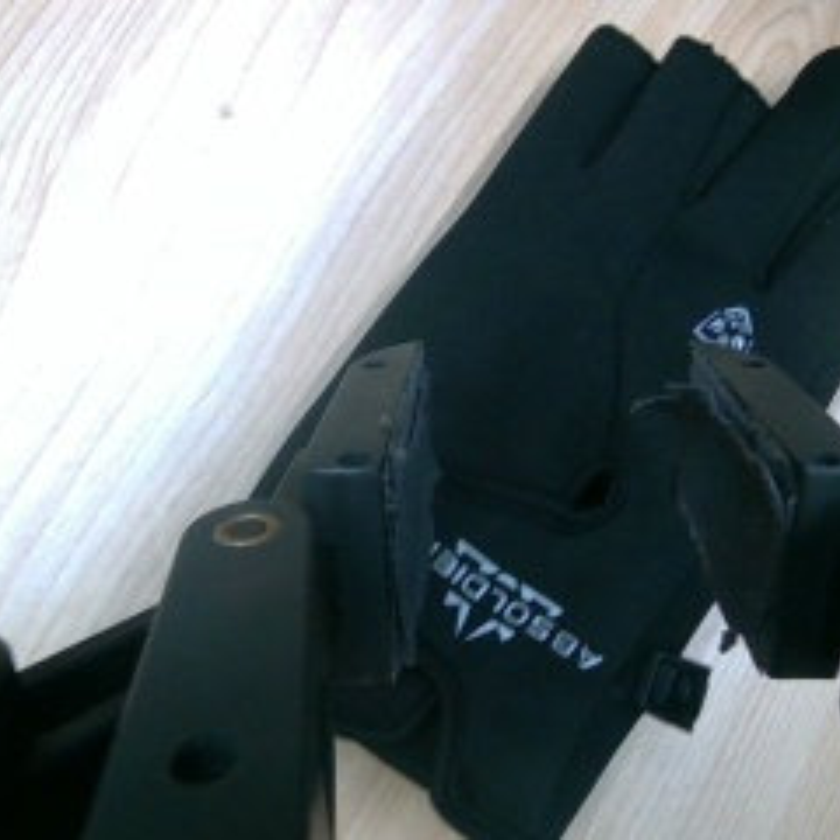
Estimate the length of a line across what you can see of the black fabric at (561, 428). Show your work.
Actual span ≈ 18.6 cm
Edges: (371, 747), (759, 98)
Span in the image = √((759 - 371)² + (747 - 98)²) = 756 px
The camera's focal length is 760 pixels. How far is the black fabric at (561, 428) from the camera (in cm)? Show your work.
Depth = focal length · actual span / span in the image = 760 · 18.6 / 756 = 18.7 cm
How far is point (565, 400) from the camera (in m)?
0.17
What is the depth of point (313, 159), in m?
0.20
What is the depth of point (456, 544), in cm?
15.5
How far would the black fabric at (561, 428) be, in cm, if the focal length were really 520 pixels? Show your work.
Depth = focal length · actual span / span in the image = 520 · 18.6 / 756 = 12.8 cm
